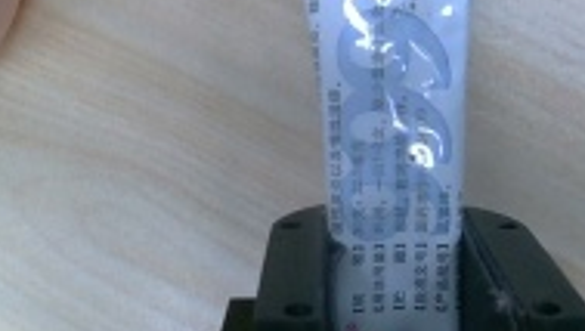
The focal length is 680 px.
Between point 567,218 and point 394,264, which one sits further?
point 567,218

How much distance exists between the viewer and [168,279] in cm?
13.5

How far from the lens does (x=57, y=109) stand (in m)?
0.13

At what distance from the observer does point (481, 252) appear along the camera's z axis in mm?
85

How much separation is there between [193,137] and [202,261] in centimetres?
2.4

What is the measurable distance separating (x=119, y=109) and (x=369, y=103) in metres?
0.06

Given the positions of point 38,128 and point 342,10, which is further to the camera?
point 38,128

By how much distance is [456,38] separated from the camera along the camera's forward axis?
8.5 centimetres

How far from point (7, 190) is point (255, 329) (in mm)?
84

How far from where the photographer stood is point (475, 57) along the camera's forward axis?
0.12 m

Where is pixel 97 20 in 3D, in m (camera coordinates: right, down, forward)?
(-0.036, -0.027, 0.129)

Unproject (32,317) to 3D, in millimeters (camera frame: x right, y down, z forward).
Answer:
(-54, 32, 141)

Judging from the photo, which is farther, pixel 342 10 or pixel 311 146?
pixel 311 146

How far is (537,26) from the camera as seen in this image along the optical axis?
116 millimetres

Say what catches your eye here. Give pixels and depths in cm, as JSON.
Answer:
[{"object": "white ointment tube", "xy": [391, 131], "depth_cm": 8.7}]

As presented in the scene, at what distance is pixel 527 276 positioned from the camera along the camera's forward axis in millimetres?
77

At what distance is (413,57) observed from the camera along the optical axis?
8.5cm
